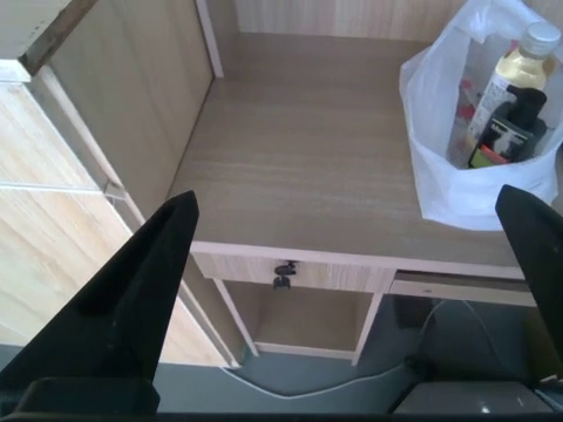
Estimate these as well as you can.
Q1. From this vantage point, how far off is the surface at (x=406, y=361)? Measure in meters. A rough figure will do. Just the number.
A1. 1.02

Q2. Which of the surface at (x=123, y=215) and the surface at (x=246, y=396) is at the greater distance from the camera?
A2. surface at (x=246, y=396)

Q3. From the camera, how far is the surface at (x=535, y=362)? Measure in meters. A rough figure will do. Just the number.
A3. 0.96

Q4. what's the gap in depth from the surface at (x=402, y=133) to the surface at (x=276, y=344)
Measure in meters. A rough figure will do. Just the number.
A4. 0.40

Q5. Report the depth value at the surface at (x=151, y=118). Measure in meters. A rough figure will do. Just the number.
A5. 0.47

